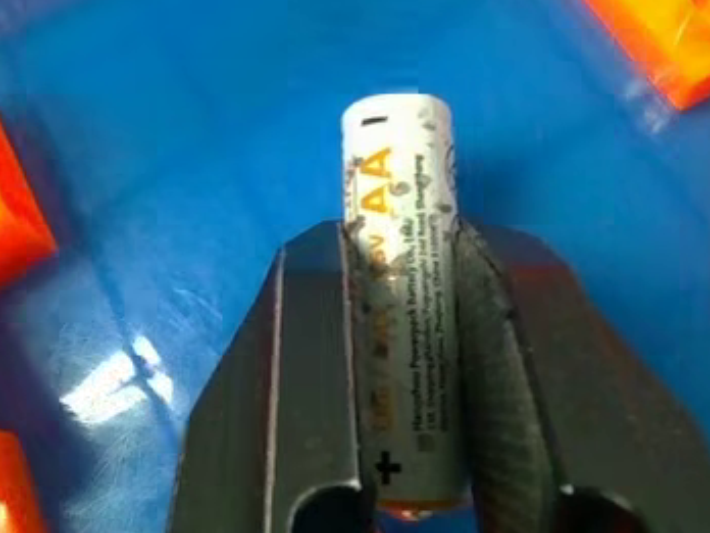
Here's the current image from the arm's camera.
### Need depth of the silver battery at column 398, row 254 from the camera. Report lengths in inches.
Looks like 3.6 inches.

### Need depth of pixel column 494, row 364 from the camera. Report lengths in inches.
Looks like 3.1 inches.

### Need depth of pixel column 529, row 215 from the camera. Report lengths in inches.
Looks like 4.6 inches.

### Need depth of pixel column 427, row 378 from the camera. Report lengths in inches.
Looks like 3.5 inches.

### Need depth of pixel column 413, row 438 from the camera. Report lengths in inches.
Looks like 3.4 inches.

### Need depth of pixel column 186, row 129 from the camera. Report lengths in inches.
Looks like 4.9 inches.

